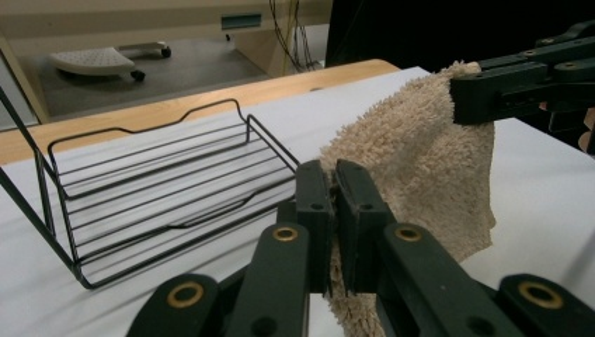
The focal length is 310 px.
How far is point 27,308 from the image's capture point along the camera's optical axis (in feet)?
0.716

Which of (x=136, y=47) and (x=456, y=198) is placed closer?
(x=456, y=198)

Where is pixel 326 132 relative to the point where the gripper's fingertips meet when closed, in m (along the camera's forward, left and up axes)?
(0.314, -0.030, 0.058)

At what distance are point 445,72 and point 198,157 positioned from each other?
28.4cm

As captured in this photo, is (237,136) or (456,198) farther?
(237,136)

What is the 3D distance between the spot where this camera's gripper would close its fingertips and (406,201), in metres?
0.056

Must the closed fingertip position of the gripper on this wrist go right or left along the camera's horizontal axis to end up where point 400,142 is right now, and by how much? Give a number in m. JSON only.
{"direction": "right", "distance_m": 0.035}

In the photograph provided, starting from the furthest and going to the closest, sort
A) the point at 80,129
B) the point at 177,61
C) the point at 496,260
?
the point at 177,61 → the point at 80,129 → the point at 496,260

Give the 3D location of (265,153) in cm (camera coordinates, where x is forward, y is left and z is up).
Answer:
(37.9, 4.0, 1.9)

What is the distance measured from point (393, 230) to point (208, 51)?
219.7cm

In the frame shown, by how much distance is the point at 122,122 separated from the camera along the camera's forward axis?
0.417 meters

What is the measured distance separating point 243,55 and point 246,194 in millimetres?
1912

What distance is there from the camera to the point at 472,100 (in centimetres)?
14.3

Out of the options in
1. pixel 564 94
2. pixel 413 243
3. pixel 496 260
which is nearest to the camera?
pixel 413 243

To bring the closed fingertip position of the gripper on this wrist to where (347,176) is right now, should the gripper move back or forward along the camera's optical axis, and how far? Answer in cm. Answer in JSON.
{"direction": "back", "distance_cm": 1.9}

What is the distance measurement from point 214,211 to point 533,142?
1.624 feet

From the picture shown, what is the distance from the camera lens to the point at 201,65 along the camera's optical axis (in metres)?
1.858

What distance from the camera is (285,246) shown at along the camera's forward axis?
6.7cm

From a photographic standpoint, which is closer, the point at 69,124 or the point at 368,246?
the point at 368,246

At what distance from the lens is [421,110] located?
0.143 metres

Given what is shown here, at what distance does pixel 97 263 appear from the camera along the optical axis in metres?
0.249

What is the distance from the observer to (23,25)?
1.015 metres

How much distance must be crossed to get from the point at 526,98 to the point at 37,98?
1.504 metres

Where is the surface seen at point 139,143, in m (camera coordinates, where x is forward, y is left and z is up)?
(0.364, 0.190, 0.030)

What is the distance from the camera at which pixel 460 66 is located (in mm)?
150

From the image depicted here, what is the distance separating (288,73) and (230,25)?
0.464 meters

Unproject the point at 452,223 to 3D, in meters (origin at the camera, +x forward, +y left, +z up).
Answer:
(0.164, -0.083, -0.030)
